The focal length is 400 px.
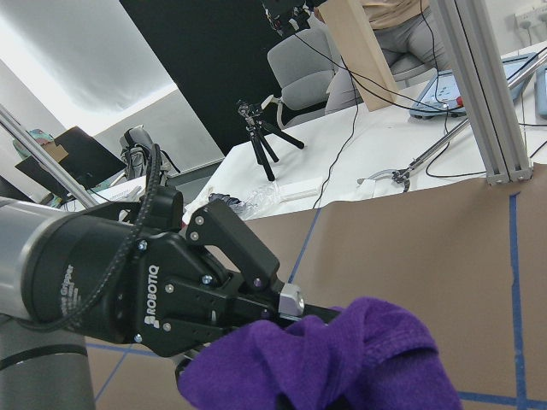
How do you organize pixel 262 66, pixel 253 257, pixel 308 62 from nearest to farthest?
pixel 253 257, pixel 308 62, pixel 262 66

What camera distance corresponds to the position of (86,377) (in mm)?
267

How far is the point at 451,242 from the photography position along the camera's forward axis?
2.148ft

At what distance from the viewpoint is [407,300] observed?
2.030ft

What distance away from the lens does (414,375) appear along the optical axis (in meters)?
0.164

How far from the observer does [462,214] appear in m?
0.685

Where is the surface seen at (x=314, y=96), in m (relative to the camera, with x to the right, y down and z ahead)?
(0.244, -0.660, 2.440)

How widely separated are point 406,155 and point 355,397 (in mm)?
997

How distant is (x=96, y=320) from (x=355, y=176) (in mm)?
991

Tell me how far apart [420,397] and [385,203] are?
68.6 centimetres

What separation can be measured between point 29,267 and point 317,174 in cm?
108.9

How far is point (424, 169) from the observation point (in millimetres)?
997

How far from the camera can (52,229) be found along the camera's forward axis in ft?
0.768

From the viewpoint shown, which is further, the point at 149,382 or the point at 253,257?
the point at 149,382

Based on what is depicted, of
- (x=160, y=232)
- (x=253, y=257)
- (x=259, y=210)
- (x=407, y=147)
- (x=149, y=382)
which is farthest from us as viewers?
(x=259, y=210)

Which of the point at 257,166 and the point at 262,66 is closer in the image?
the point at 257,166

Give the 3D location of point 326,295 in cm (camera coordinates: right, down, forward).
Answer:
(9.4, 16.8, 72.0)

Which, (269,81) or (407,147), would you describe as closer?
(407,147)

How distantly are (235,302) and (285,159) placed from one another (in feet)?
4.195

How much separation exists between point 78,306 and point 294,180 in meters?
1.123

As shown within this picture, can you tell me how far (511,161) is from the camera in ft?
2.118

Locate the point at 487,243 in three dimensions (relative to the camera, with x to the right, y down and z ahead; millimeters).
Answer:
(333, 63, 617)

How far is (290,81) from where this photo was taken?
2.501 metres
